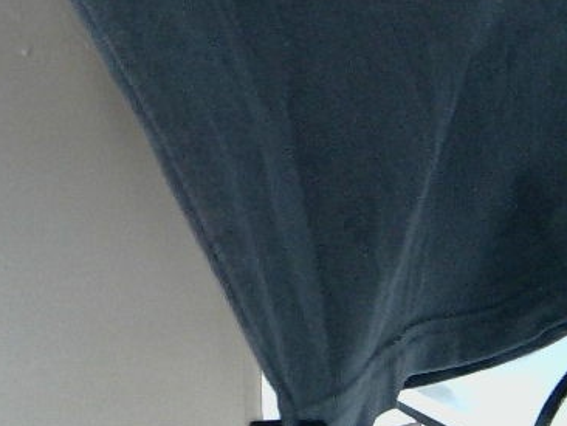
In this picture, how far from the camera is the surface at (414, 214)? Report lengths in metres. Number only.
0.264
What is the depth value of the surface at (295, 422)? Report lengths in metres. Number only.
0.152
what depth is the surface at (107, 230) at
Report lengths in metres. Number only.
0.419
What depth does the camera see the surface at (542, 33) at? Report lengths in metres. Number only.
0.355
